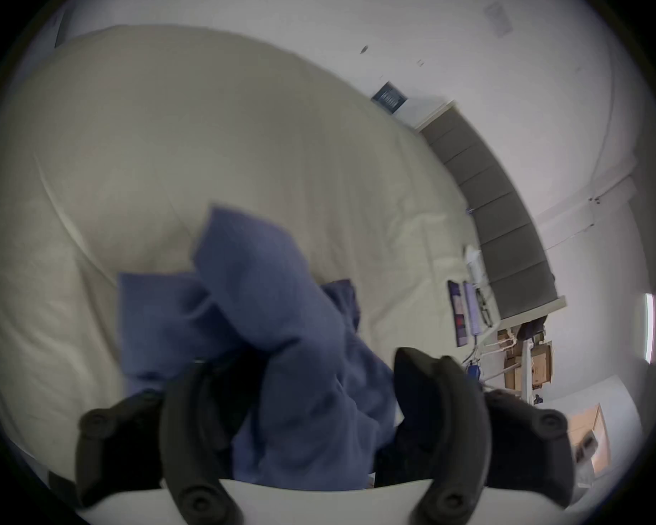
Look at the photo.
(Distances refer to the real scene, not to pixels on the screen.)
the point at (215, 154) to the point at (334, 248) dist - 17.3 cm
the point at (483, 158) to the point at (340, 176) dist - 89.3 cm
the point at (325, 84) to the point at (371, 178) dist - 39.4 cm
